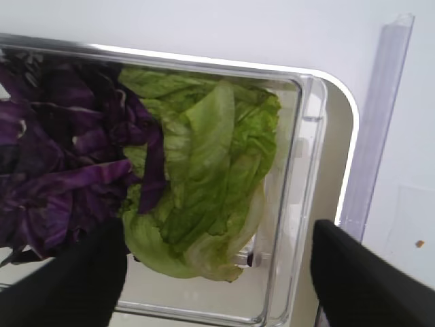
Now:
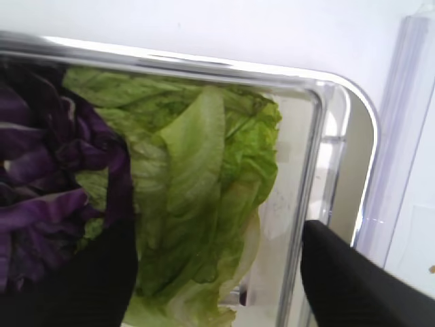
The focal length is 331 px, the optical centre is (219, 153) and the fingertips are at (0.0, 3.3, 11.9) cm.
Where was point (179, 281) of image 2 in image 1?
[196, 231]
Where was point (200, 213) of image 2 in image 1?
[214, 178]
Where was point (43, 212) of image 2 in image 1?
[98, 175]
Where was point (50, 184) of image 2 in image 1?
[104, 155]
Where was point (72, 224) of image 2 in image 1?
[118, 188]
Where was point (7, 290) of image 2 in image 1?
[66, 238]
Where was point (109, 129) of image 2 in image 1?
[148, 114]
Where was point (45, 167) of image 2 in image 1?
[101, 143]
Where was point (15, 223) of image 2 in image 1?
[78, 183]
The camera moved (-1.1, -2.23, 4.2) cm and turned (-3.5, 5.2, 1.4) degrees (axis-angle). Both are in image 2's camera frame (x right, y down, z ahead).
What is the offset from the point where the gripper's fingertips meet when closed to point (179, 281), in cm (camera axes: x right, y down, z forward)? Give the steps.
Same point in image 1: (196, 231)
Lens distortion: small
Corrected for the turn = (196, 231) rotated by (3.5, -5.2, -1.4) degrees = (168, 212)
Shift in y = 212 - 281 = -69 px
Pixels from centre = 212 - 153 = 59 px
Depth = (focal length · move down - pixels from centre · move ahead) / shift = (331 · (-2.23) - 59 · 4.2) / (-69) = (-738.13 - 247.8) / (-69) = -985.93 / (-69) = 14.3 cm
Right of the camera = (x - centre x) · depth / focal length = (179 - 219) · 14.3 / 331 = -1.7 cm
Down from the camera = (y - centre y) · depth / focal length = (281 - 153) · 14.3 / 331 = 5.5 cm
From the fingertips = (right, down, depth) - fingertips = (-1.7, 5.5, 14.3) - (0.0, 3.3, 11.9) = (-1.7, 2.2, 2.4) cm
Is that point where the fingertips would close? no
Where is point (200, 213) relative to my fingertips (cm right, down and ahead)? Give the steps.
Same point in image 1: (214, 178)
Lens distortion: small
Corrected for the turn = (214, 178) rotated by (3.5, -5.2, -1.4) degrees = (184, 158)
Shift in y = 158 - 213 = -55 px
Pixels from centre = 158 - 153 = 5 px
Depth = (focal length · move down - pixels from centre · move ahead) / shift = (331 · (-2.23) - 5 · 4.2) / (-55) = (-738.13 - 21) / (-55) = -759.13 / (-55) = 13.8 cm
Right of the camera = (x - centre x) · depth / focal length = (200 - 219) · 13.8 / 331 = -0.8 cm
Down from the camera = (y - centre y) · depth / focal length = (213 - 153) · 13.8 / 331 = 2.5 cm
From the fingertips = (right, down, depth) - fingertips = (-0.8, 2.5, 13.8) - (0.0, 3.3, 11.9) = (-0.8, -0.8, 1.9) cm
Is that point where the fingertips would close? no
